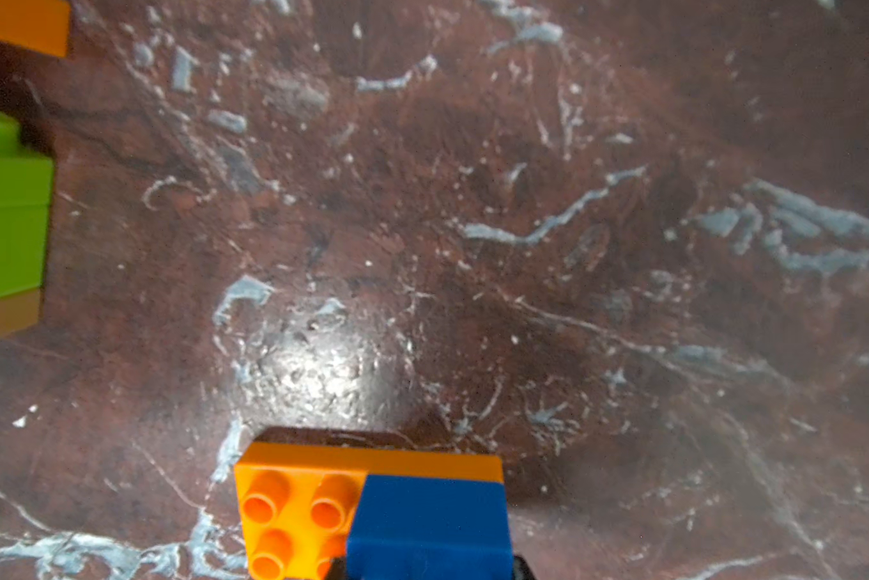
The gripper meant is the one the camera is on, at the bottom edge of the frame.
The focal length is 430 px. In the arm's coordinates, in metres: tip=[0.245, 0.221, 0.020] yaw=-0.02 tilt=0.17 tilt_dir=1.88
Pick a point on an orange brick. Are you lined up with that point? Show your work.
Orange brick: pixel (287, 519)
Where the gripper would land: (427, 577)
Offset right in the picture ≈ -0.034 m
Offset up in the picture ≈ 0.005 m
Picture right, in the arm's axes = (cos(yaw), sin(yaw)) = (cos(-0.02), sin(-0.02)) = (1.000, -0.020)
Picture up, in the arm's axes = (-sin(yaw), cos(yaw)) = (0.020, 1.000)
Move = offset right × picture right + offset up × picture up = -0.034 × (1.000, -0.020) + 0.005 × (0.020, 1.000) = (-0.034, 0.006) m
Goal = tip + move = (0.245, 0.221) + (-0.034, 0.006) = (0.211, 0.227) m
Length of the move = √((-0.034)² + 0.006²) = 0.035 m
Lined up (within 0.02 m)? 0.035 ≥ 0.02, so no
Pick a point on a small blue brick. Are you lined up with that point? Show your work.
Small blue brick: pixel (429, 532)
Where the gripper would land: (427, 577)
Offset right in the picture ≈ 0.001 m
Offset up in the picture ≈ 0.016 m
Picture right, in the arm's axes = (cos(yaw), sin(yaw)) = (cos(-0.02), sin(-0.02)) = (1.000, -0.020)
Picture up, in the arm's axes = (-sin(yaw), cos(yaw)) = (0.020, 1.000)
Move = offset right × picture right + offset up × picture up = 0.001 × (1.000, -0.020) + 0.016 × (0.020, 1.000) = (0.001, 0.016) m
Goal = tip + move = (0.245, 0.221) + (0.001, 0.016) = (0.246, 0.237) m
Length of the move = √(0.001² + 0.016²) = 0.016 m
Lined up (within 0.02 m)? 0.016 < 0.02, so yes
